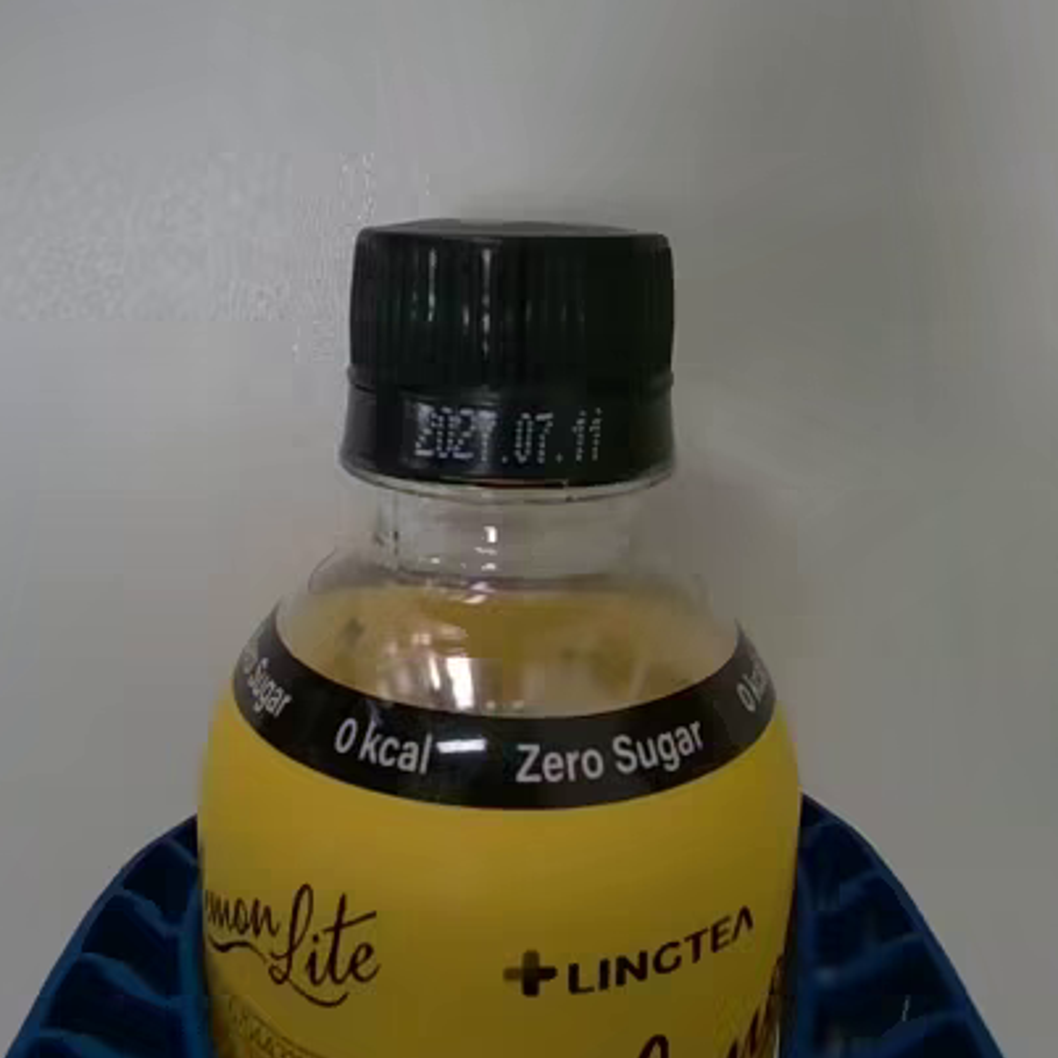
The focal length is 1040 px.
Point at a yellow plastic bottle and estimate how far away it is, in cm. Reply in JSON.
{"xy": [503, 1017], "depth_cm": 9.3}
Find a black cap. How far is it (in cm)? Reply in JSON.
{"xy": [514, 338], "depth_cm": 9.6}
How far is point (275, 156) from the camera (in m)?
0.129
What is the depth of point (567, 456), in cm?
9.8
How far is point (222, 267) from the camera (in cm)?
13.2
